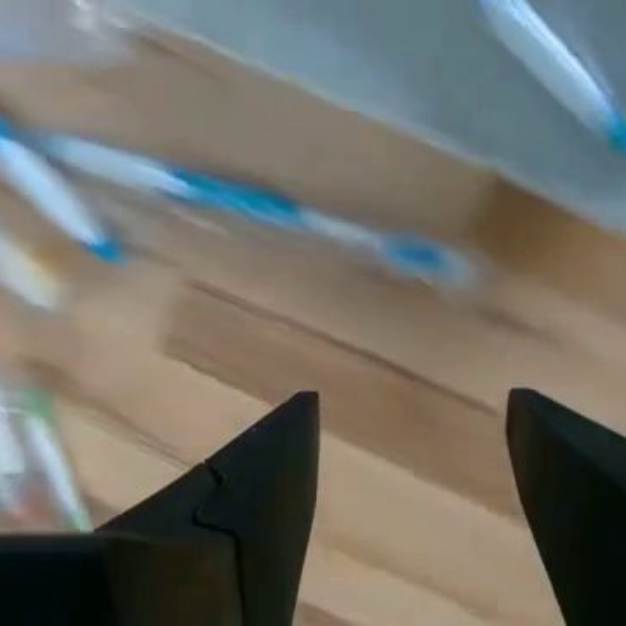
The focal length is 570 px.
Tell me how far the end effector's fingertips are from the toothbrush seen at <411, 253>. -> Roughly 12.5 centimeters.
